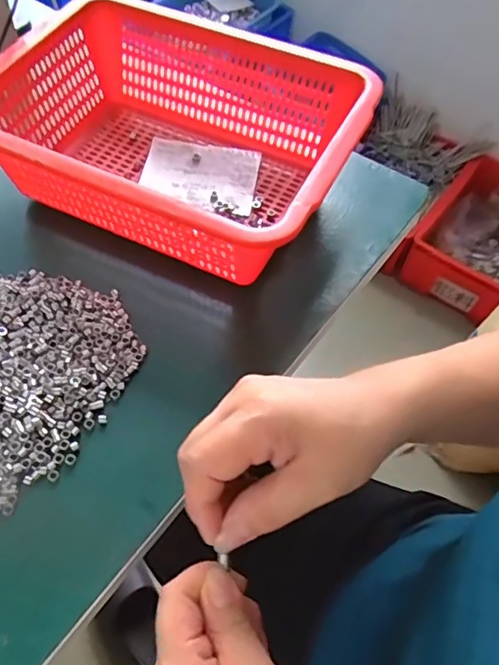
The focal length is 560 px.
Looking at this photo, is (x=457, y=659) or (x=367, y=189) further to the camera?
(x=367, y=189)

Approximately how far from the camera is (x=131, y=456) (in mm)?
385

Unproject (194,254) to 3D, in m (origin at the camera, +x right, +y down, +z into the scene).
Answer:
(-0.045, -0.063, 0.457)

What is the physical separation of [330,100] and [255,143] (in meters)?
0.09

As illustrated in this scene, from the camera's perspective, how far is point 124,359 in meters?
0.42

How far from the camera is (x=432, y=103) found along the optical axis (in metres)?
1.78

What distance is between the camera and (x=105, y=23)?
564mm

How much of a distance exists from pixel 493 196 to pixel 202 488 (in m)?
1.57

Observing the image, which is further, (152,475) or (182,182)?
(182,182)

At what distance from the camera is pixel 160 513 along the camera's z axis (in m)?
0.37

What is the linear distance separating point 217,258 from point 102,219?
118 millimetres

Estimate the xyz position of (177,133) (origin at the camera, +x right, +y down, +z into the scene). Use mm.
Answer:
(-76, -205, 586)

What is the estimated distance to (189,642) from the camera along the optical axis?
0.866 ft

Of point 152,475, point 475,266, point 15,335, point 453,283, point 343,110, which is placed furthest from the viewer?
point 475,266

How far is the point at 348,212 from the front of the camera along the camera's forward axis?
539 millimetres

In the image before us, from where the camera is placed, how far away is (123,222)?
1.555 feet

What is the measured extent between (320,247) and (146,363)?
191 mm

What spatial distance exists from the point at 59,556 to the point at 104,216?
11.08 inches

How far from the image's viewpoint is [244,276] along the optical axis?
45.5 cm

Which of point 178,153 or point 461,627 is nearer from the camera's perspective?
point 461,627

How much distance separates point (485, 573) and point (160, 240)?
33.4 cm

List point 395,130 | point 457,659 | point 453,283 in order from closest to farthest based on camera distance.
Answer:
point 457,659 → point 453,283 → point 395,130

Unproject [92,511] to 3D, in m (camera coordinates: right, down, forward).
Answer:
(-0.106, 0.121, 0.362)
